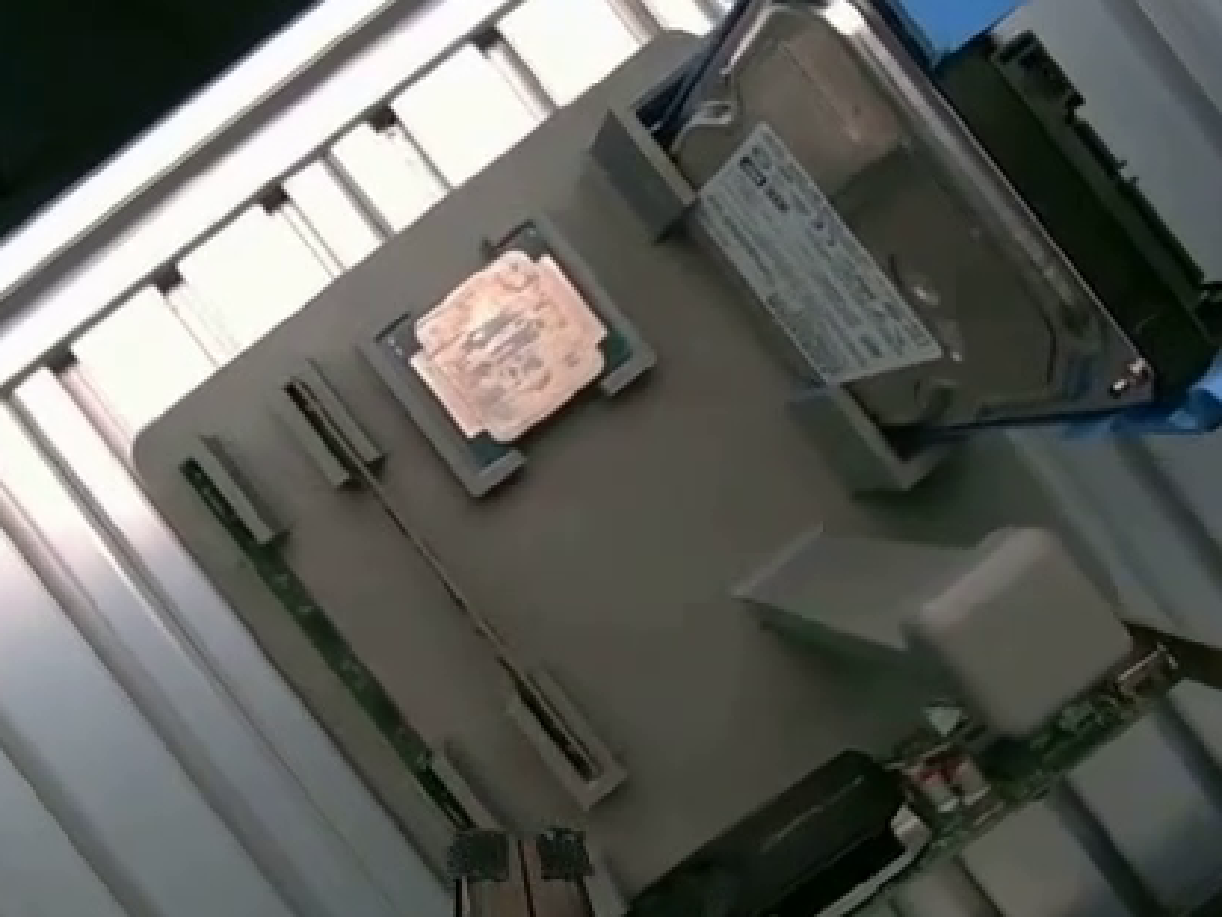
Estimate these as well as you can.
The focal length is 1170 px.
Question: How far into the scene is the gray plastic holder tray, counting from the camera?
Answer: I'd estimate 0.314 meters.

